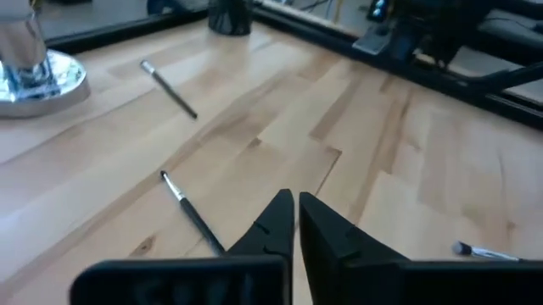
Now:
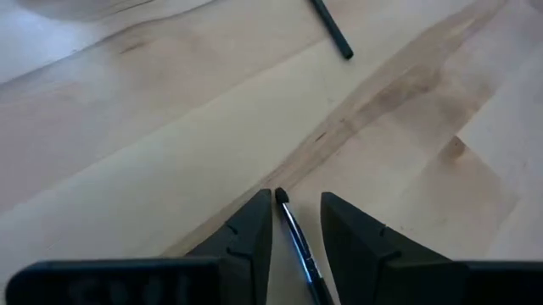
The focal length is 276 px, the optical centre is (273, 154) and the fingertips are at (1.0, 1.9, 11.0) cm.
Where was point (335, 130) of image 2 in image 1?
[189, 147]
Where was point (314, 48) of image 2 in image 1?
[175, 116]
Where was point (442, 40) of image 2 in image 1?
[249, 99]
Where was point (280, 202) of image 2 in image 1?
[162, 175]
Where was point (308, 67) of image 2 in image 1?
[173, 125]
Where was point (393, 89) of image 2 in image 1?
[221, 125]
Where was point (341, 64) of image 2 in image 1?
[191, 120]
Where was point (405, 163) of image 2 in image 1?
[229, 154]
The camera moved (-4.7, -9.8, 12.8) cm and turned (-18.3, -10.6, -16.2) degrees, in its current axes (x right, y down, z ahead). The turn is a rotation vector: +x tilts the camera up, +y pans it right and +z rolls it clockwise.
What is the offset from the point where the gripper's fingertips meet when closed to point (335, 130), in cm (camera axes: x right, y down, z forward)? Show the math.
Match in image 1: (189, 147)
Lens distortion: small
Without the rotation = (189, 147) rotated by (18.3, 10.6, 16.2) degrees = (256, 40)
Disparity in y = 40 − 130 = -90 px
Pixels from centre = 40 − 154 = -114 px
Depth = (focal length × move down − pixels from centre × move ahead) / disparity = (276 × (-9.8) − (-114) × 12.8) / (-90) = (-2704.8 − (-1459.2)) / (-90) = -1245.6 / (-90) = 13.8 cm
Right of the camera = (x − centre x) × depth / focal length = (335 − 273) × 13.8 / 276 = 3.1 cm
Down from the camera = (y − centre y) × depth / focal length = (130 − 154) × 13.8 / 276 = -1.2 cm
Offset = (right, down, depth) − fingertips = (3.1, -1.2, 13.8) − (1.0, 1.9, 11.0) = (2.1, -3.1, 2.8) cm
Would the fingertips close on that exact spot? no
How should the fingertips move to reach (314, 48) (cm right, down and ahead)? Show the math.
Match in image 1: (175, 116)
Lens distortion: small
Without the rotation = (175, 116) rotated by (18.3, 10.6, 16.2) degrees = (250, 2)
Disparity in x = 250 − 314 = -64 px
Pixels from centre = 250 − 273 = -23 px
Depth = (focal length × move right − pixels from centre × move ahead) / disparity = (276 × (-4.7) − (-23) × 12.8) / (-64) = (-1297.2 − (-294.4)) / (-64) = -1002.8 / (-64) = 15.7 cm
Right of the camera = (x − centre x) × depth / focal length = (314 − 273) × 15.7 / 276 = 2.3 cm
Down from the camera = (y − centre y) × depth / focal length = (48 − 154) × 15.7 / 276 = -6.0 cm
Offset = (right, down, depth) − fingertips = (2.3, -6.0, 15.7) − (1.0, 1.9, 11.0) = (1.3, -7.9, 4.7) cm
Would the fingertips close on that exact spot? no
